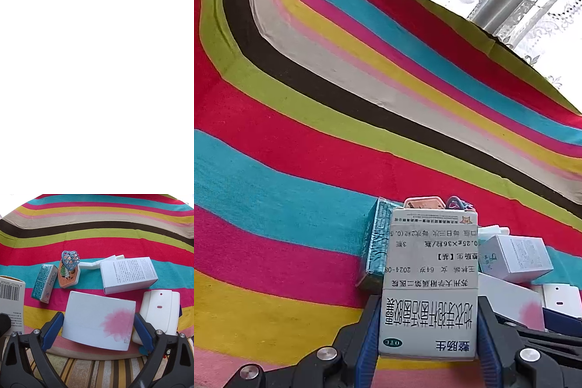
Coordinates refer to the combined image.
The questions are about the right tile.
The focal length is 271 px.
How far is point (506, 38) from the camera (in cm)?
49.5
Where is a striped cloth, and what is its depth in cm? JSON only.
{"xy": [234, 174], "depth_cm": 16.6}
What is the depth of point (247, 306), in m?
0.14
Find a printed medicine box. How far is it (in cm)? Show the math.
Location: (431, 279)
Edges: (384, 277), (477, 280)
Span in pixels = √((477 − 384)² + (280 − 277)²) = 93 px
Actual span ≈ 3.9 cm
Distance = focal length × actual span / span in pixels = 271 × 3.9 / 93 = 11.4 cm
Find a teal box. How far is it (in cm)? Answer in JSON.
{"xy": [379, 244], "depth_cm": 19.0}
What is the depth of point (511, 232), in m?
0.34
